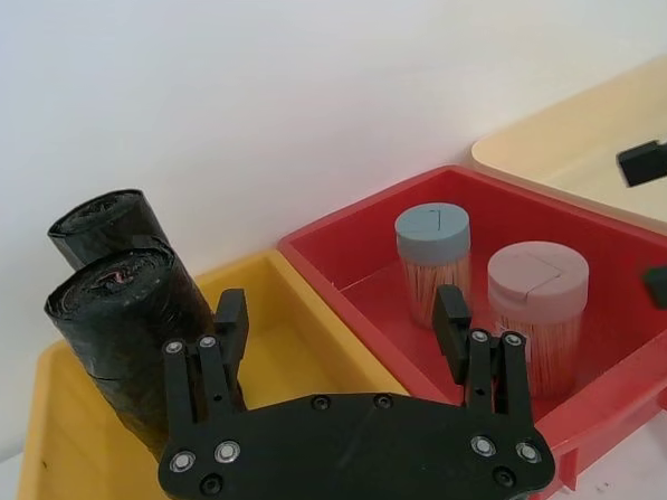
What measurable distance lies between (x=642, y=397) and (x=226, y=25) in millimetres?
305

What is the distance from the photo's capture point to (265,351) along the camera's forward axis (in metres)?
0.349

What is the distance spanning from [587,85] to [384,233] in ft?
0.981

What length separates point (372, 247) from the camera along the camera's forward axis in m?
0.394

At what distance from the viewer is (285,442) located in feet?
0.342

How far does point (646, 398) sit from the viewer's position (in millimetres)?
175

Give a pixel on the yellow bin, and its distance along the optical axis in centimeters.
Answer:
(275, 359), 34.0 centimeters

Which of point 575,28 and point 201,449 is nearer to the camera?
point 201,449

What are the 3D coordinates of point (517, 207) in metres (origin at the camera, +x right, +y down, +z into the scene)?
(0.147, -0.034, 0.353)

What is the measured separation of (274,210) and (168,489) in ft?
0.896

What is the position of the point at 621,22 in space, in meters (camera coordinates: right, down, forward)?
(0.306, -0.241, 0.471)

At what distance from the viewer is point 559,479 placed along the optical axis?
21.9cm

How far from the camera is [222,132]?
31.3 centimetres

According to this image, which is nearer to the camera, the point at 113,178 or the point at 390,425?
the point at 390,425

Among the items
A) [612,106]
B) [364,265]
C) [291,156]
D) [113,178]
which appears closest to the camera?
[113,178]

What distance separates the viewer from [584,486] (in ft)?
0.729

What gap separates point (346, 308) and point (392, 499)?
0.587 feet

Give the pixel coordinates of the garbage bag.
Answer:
(130,326)

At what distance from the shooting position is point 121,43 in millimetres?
263
